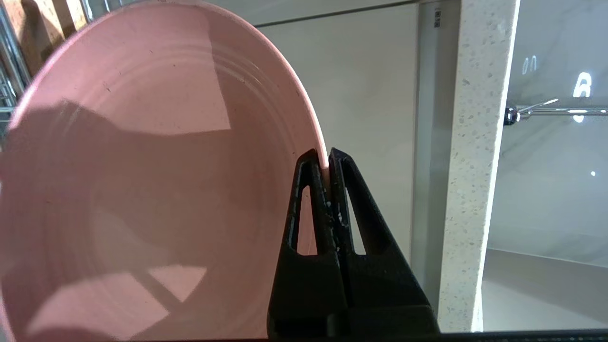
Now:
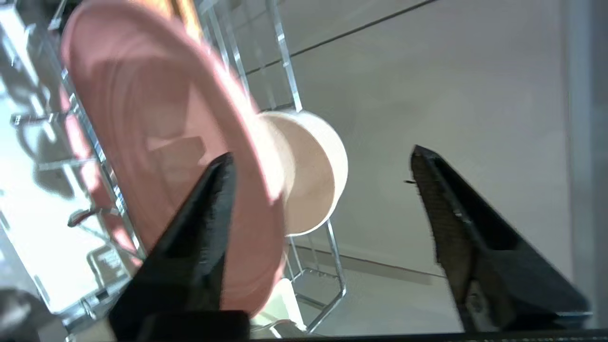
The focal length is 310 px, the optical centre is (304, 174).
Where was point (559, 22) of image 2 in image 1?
[410, 57]
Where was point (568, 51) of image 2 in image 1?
[415, 81]
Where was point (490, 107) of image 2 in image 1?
[360, 116]
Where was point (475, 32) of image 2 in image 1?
[352, 51]
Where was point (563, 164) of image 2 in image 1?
[407, 169]
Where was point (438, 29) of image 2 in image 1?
[324, 42]
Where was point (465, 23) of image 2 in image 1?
[346, 42]
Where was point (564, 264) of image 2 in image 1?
[404, 247]
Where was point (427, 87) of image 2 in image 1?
[313, 91]
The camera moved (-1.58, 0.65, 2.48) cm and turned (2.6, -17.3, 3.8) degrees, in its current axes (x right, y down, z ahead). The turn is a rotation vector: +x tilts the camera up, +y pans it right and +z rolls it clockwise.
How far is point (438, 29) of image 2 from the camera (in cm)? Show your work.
In image 1: (324, 42)
Lens distortion: small
With the camera's turn undone = (324, 42) rotated by (-2.6, 17.3, -3.8) degrees = (412, 46)
Shift in x = 412 - 438 = -26 px
Pixels from centre = 412 - 304 = 108 px
Depth = (focal length * move right - pixels from centre * move ahead) / shift = (310 * (-1.58) - 108 * 2.48) / (-26) = (-489.8 - 267.84) / (-26) = -757.64 / (-26) = 29.1 cm
